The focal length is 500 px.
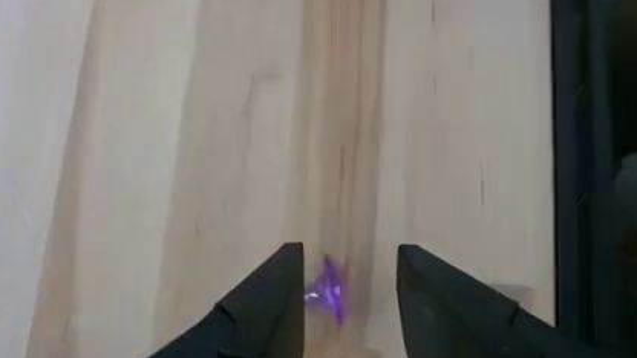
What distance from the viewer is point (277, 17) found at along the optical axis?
0.20 m

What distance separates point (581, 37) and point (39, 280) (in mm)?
226

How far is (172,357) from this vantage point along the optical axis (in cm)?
6.0

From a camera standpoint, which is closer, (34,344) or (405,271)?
(405,271)

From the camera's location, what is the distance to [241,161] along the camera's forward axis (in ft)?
0.62

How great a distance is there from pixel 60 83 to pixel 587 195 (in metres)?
0.21

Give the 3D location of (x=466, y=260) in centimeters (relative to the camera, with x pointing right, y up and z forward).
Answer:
(5.2, -2.9, 17.7)

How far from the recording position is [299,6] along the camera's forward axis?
0.20 metres

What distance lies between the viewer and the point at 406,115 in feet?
0.62

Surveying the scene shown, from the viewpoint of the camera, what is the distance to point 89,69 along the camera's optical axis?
0.20m

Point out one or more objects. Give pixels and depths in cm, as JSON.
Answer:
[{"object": "purple trinket", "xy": [326, 291], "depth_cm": 17.7}]

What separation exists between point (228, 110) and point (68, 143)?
0.07 meters

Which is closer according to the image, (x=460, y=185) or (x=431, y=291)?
(x=431, y=291)

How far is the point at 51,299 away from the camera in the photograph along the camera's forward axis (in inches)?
7.16

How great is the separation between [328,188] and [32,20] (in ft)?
0.48

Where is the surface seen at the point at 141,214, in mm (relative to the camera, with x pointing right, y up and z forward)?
(-67, -14, 187)

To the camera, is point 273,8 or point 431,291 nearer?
point 431,291

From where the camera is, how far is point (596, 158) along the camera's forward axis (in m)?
0.18
